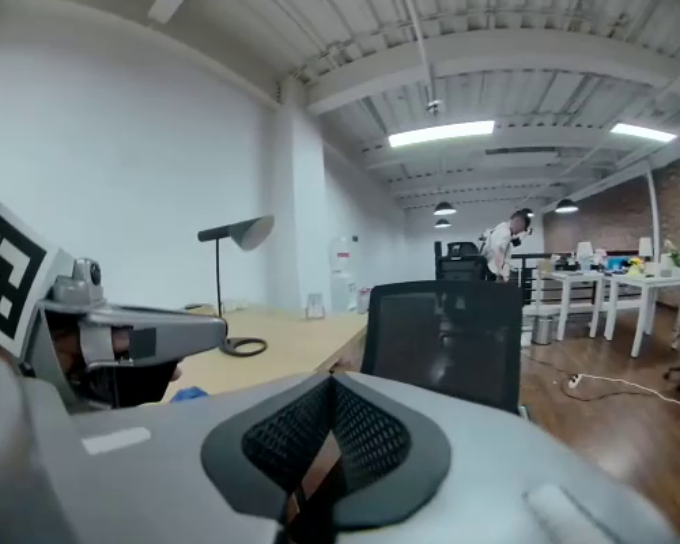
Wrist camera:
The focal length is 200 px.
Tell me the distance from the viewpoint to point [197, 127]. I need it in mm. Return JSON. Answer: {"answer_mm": 1090}
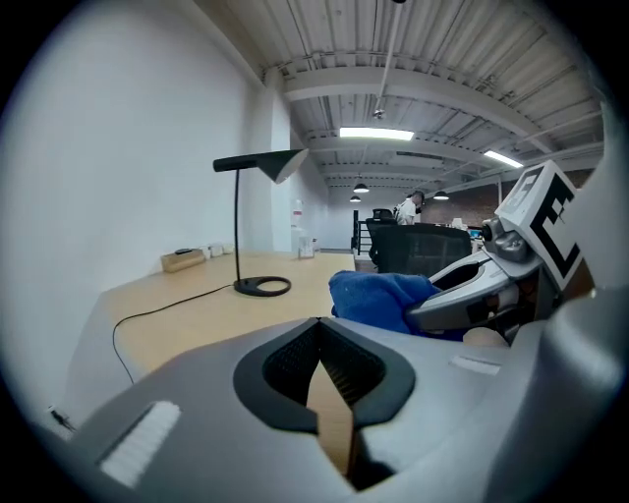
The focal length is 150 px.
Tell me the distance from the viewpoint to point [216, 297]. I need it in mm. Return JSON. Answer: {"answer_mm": 429}
